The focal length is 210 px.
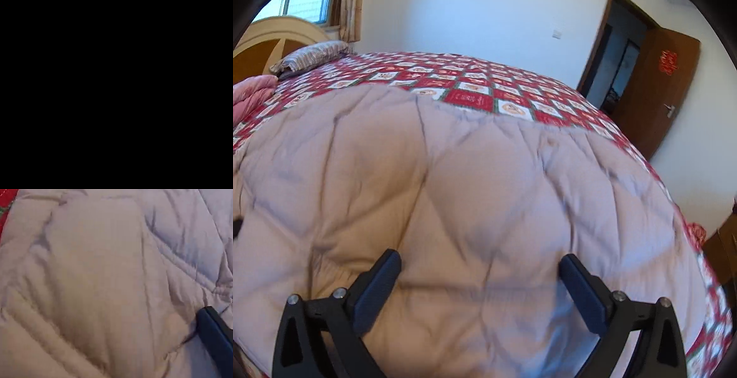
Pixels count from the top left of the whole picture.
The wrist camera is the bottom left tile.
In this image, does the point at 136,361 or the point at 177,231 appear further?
the point at 177,231

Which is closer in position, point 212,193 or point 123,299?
point 123,299

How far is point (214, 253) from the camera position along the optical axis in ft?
0.38

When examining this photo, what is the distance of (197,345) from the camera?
0.315ft

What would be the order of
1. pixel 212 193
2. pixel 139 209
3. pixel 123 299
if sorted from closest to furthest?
pixel 123 299, pixel 139 209, pixel 212 193

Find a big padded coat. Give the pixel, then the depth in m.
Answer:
(144, 235), 0.112 m

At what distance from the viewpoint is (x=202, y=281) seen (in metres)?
0.11

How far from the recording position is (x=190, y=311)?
10.5 centimetres

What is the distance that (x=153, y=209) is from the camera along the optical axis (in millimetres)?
122

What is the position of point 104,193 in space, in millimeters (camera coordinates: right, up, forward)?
(-8, 55, 119)

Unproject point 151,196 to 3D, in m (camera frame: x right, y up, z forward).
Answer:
(0.023, 0.056, 0.127)

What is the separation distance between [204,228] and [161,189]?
0.04 metres

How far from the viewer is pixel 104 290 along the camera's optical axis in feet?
0.29

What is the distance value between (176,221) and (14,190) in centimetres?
14.6

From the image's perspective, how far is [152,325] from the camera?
0.301ft

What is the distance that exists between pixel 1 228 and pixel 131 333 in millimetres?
123

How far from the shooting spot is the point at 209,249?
11.7 cm
